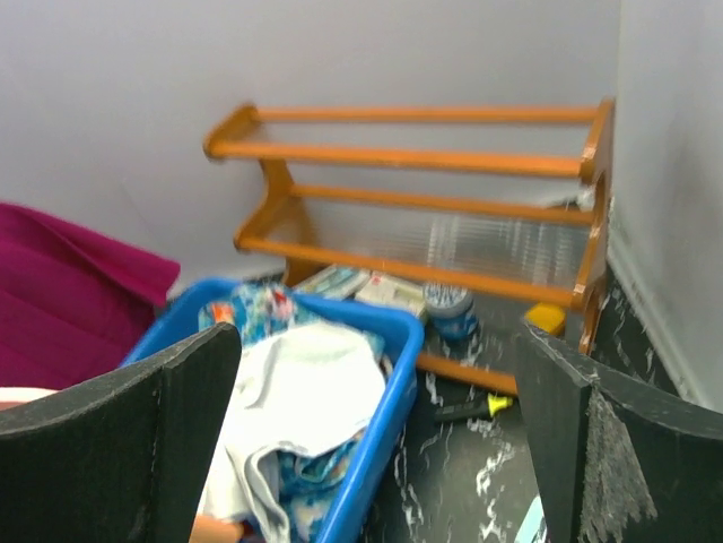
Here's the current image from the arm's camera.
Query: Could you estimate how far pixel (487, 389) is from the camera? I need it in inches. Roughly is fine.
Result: About 24 inches from the camera.
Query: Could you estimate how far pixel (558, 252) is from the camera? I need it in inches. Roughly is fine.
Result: About 25 inches from the camera.
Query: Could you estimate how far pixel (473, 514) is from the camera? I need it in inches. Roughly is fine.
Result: About 21 inches from the camera.
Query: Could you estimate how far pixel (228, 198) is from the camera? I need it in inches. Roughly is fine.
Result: About 33 inches from the camera.
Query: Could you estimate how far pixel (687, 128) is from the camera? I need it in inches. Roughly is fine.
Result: About 19 inches from the camera.
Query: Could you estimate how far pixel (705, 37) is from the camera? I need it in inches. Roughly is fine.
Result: About 16 inches from the camera.
